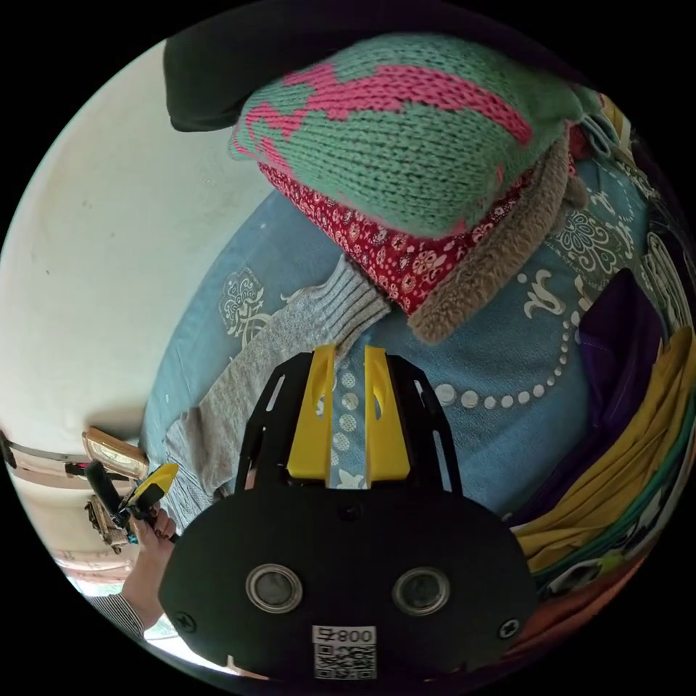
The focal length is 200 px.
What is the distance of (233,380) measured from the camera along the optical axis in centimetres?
39.6

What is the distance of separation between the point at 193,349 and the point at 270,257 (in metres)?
0.37

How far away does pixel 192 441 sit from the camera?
0.44 metres

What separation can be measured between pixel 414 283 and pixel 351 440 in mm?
215

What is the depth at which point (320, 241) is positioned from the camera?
35.6 centimetres

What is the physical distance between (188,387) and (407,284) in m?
0.64

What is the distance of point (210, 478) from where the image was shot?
40.6 cm

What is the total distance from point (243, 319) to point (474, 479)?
20.13 inches

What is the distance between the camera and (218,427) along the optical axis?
1.322 ft

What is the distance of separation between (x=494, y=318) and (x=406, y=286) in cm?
13.2

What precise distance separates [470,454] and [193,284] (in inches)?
32.96

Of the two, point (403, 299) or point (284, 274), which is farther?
point (284, 274)

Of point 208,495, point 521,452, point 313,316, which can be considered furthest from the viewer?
point 208,495

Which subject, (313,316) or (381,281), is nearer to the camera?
(381,281)

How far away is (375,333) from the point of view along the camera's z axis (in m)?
0.28

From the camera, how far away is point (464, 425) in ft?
0.73

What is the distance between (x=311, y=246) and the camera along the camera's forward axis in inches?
14.29

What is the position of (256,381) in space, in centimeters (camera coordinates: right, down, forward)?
(-18.5, 5.5, 36.6)

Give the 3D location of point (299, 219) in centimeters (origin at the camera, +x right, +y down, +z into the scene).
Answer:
(-12.0, -30.2, 39.4)

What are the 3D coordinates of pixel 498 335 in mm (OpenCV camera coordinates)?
(186, -23, 219)

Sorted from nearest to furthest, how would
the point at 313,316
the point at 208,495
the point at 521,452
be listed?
the point at 521,452
the point at 313,316
the point at 208,495

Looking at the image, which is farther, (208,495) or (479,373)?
(208,495)

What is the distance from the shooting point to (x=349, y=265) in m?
0.27
